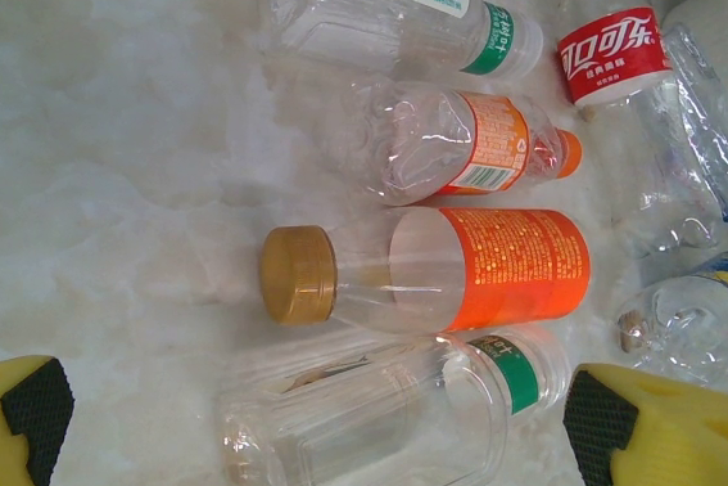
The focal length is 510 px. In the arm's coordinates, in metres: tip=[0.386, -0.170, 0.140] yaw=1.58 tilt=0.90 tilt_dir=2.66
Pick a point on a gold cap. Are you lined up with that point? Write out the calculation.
Gold cap: at (297, 255)
Where the gripper would land if lowered vertically: (154, 371)
Error right in the picture ≈ 0.040 m
Error up in the picture ≈ 0.043 m
Picture right, in the arm's axes = (cos(yaw), sin(yaw)) = (cos(1.58), sin(1.58)) = (-0.009, 1.000)
Picture up, in the arm's axes = (-sin(yaw), cos(yaw)) = (-1.000, -0.009)
Move = error right × picture right + error up × picture up = 0.040 × (-0.009, 1.000) + 0.043 × (-1.000, -0.009) = (-0.043, 0.040) m
Target = tip + move = (0.386, -0.170) + (-0.043, 0.040) = (0.343, -0.130) m
Distance to move = √((-0.043)² + 0.040²) = 0.059 m
Lined up (within 0.02 m)? 0.059 ≥ 0.02, so no
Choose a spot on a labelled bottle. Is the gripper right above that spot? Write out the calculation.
Labelled bottle: at (482, 247)
Where the gripper would land if lowered vertically: (154, 371)
Error right in the picture ≈ 0.116 m
Error up in the picture ≈ 0.050 m
Picture right, in the arm's axes = (cos(yaw), sin(yaw)) = (cos(1.58), sin(1.58)) = (-0.009, 1.000)
Picture up, in the arm's axes = (-sin(yaw), cos(yaw)) = (-1.000, -0.009)
Move = error right × picture right + error up × picture up = 0.116 × (-0.009, 1.000) + 0.050 × (-1.000, -0.009) = (-0.051, 0.116) m
Target = tip + move = (0.386, -0.170) + (-0.051, 0.116) = (0.335, -0.054) m
Distance to move = √((-0.051)² + 0.116²) = 0.127 m
Lined up (within 0.02 m)? 0.127 ≥ 0.02, so no
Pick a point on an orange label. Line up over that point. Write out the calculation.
Orange label: at (524, 255)
Where the gripper would land if lowered vertically: (154, 371)
Error right in the picture ≈ 0.139 m
Error up in the picture ≈ 0.049 m
Picture right, in the arm's axes = (cos(yaw), sin(yaw)) = (cos(1.58), sin(1.58)) = (-0.009, 1.000)
Picture up, in the arm's axes = (-sin(yaw), cos(yaw)) = (-1.000, -0.009)
Move = error right × picture right + error up × picture up = 0.139 × (-0.009, 1.000) + 0.049 × (-1.000, -0.009) = (-0.050, 0.139) m
Target = tip + move = (0.386, -0.170) + (-0.050, 0.139) = (0.336, -0.031) m
Distance to move = √((-0.050)² + 0.139²) = 0.148 m
Lined up to begin with (within 0.02 m)? 0.148 ≥ 0.02, so no
